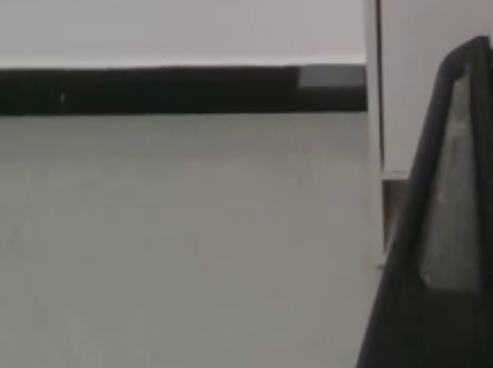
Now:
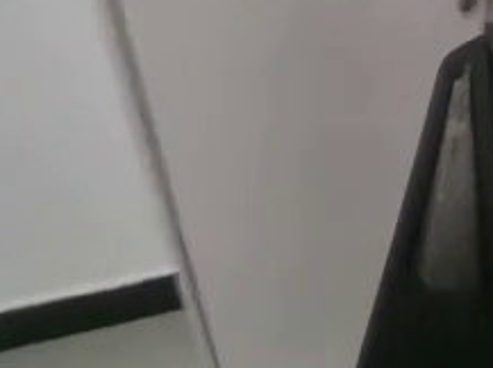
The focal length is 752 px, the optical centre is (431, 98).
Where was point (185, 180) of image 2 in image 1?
out of view
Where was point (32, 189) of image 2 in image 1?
out of view
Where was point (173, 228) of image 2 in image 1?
out of view
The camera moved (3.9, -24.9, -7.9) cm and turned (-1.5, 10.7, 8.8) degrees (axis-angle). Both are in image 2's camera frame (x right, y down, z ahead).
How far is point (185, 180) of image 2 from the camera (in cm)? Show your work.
In image 1: out of view, so can't triangulate
Depth by eye ≈ 49.5 cm
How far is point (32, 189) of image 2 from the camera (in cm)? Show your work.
In image 1: out of view, so can't triangulate
Depth by eye ≈ 79.0 cm
